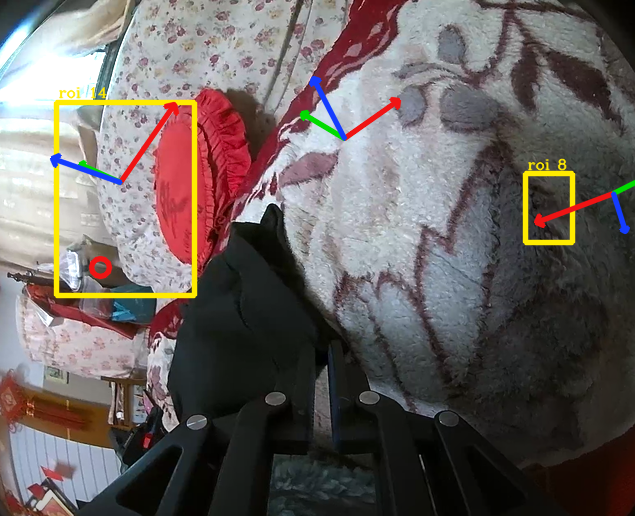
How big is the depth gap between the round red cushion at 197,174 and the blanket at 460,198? 32.9 centimeters
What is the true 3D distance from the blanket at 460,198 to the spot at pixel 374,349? 7.2 centimeters
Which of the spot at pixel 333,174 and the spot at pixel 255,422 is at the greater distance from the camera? the spot at pixel 333,174
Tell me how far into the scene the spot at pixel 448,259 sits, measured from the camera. 8.2 centimeters
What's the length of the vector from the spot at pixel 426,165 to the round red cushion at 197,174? 42.6 centimeters
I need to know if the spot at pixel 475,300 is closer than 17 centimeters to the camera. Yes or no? yes
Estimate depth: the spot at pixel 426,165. 9.0 centimeters
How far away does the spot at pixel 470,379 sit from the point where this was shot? 7.3 centimeters
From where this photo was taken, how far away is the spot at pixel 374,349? 10.5 centimeters
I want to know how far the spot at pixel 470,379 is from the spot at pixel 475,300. 2.9 centimeters
